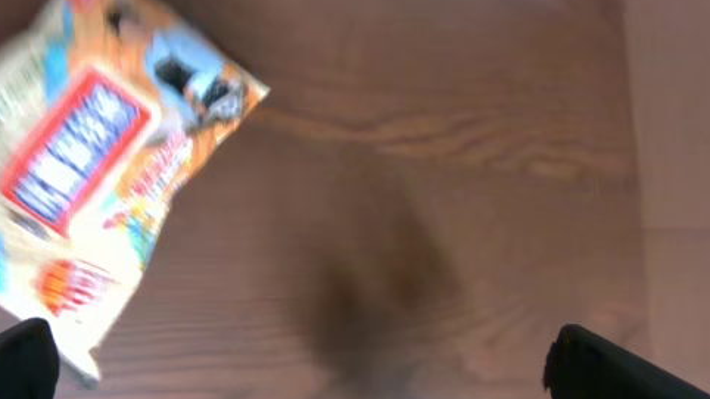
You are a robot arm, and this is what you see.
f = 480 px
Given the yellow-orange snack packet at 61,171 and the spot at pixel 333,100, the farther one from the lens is the spot at pixel 333,100.
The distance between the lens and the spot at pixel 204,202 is 0.32m.
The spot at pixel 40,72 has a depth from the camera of 0.23m.
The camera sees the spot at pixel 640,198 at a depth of 0.69m.
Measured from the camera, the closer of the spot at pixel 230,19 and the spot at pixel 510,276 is the spot at pixel 230,19.
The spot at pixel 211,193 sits 0.32m from the camera.
